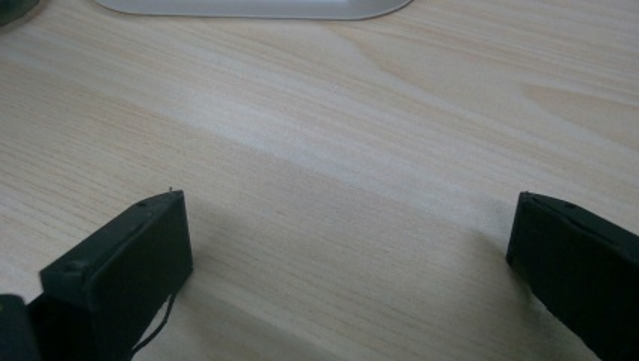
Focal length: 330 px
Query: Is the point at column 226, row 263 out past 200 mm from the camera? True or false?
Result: false
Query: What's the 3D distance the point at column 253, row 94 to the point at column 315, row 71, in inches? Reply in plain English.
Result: The straight-line distance between the point at column 253, row 94 and the point at column 315, row 71 is 1.1 in.
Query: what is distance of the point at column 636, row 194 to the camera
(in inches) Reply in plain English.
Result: The distance from the camera to the point at column 636, row 194 is 4.2 in.
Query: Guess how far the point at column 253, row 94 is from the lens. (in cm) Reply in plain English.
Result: Looking through the camera, the point at column 253, row 94 is about 12.8 cm away.
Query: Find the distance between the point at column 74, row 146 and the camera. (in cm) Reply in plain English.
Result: In this image, the depth of the point at column 74, row 146 is roughly 11.8 cm.
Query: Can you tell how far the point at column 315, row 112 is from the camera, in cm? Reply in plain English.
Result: The point at column 315, row 112 sits 12.4 cm from the camera.
